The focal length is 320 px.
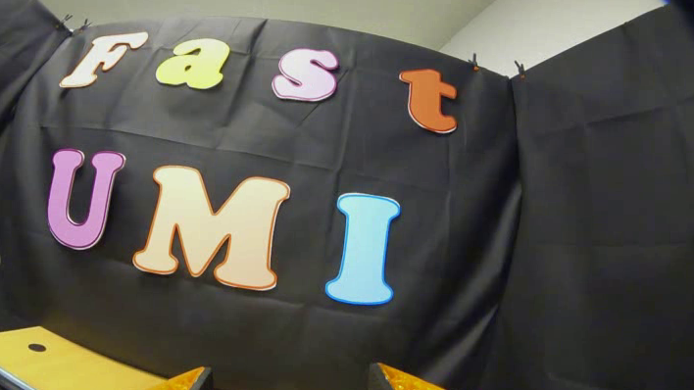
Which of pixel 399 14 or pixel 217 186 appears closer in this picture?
pixel 217 186

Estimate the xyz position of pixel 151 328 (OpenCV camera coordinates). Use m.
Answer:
(-0.496, 0.384, 0.619)

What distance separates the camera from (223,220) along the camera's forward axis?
0.743 meters

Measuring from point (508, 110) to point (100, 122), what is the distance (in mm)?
1421

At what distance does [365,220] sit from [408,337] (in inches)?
14.90

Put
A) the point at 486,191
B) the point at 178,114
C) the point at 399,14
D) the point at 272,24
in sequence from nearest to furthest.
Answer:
the point at 178,114
the point at 486,191
the point at 272,24
the point at 399,14

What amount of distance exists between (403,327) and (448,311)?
158 millimetres

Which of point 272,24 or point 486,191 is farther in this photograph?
point 272,24

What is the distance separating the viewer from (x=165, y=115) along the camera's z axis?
799 mm

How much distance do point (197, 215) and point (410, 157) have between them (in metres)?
0.625

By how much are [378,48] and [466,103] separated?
385mm

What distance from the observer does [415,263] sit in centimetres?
80.8

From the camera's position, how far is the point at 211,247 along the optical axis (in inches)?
28.06

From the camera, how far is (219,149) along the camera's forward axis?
2.630 ft

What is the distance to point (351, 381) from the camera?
26.82 inches

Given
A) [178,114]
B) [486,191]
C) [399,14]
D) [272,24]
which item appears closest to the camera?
[178,114]

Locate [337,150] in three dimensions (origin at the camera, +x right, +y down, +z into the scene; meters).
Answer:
(-0.024, -0.144, 0.882)

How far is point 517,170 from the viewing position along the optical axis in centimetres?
97.9

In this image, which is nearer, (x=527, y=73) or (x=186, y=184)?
(x=186, y=184)

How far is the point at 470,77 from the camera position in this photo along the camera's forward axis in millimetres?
1089

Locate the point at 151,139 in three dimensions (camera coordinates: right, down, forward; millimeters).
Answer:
(-548, -199, 761)

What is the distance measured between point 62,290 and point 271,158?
0.768 m

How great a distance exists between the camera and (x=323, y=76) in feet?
3.160
